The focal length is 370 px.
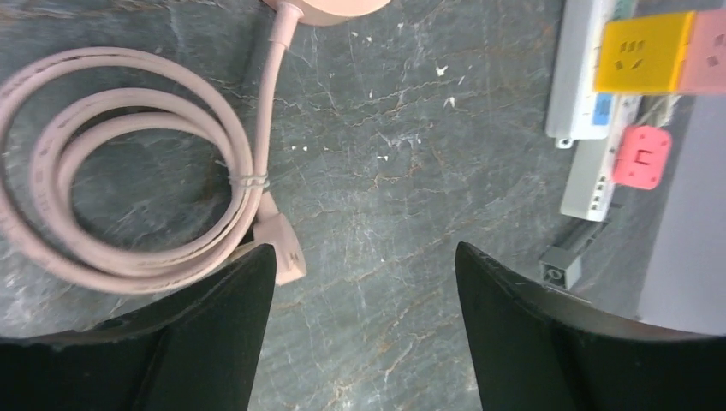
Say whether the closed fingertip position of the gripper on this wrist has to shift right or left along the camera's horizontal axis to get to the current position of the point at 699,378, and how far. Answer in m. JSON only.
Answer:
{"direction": "right", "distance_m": 0.041}

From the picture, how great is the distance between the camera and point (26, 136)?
0.475ft

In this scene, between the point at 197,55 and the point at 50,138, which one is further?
the point at 197,55

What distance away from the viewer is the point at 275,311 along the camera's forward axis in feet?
0.754

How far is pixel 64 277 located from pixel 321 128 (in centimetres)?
14.3

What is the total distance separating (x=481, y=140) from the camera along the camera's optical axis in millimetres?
307

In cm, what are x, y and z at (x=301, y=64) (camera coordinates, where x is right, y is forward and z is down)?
(-3.7, 20.3, -7.8)

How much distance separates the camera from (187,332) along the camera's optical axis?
7.6 cm

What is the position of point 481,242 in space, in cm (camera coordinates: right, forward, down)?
(10.4, 34.1, 3.3)

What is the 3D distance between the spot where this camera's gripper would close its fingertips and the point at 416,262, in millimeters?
153

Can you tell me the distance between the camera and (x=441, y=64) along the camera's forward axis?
0.858ft

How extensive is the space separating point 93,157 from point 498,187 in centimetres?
29.6

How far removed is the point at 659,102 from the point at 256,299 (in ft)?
1.743

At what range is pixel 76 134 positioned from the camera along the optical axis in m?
0.149

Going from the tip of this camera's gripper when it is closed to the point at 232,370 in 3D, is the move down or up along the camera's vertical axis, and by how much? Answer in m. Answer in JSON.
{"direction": "down", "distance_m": 0.026}

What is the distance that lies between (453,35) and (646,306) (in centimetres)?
72.5

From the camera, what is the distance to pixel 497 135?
31.9 cm

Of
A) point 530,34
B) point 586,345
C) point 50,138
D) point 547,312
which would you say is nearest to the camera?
point 586,345

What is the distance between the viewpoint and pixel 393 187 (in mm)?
263

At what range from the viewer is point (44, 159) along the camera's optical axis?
141mm

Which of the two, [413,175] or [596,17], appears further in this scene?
[596,17]

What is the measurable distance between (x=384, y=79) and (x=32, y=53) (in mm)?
170

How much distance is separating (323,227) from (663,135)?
38.9cm

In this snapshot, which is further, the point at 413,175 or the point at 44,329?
the point at 413,175

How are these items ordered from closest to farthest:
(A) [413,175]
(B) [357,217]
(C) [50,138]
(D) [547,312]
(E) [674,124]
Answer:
(D) [547,312] < (C) [50,138] < (B) [357,217] < (A) [413,175] < (E) [674,124]

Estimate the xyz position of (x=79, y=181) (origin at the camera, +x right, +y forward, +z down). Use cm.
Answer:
(-12.5, 15.8, -1.1)

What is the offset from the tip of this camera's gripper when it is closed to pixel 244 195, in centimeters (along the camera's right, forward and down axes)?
(-5.9, 3.0, -2.4)
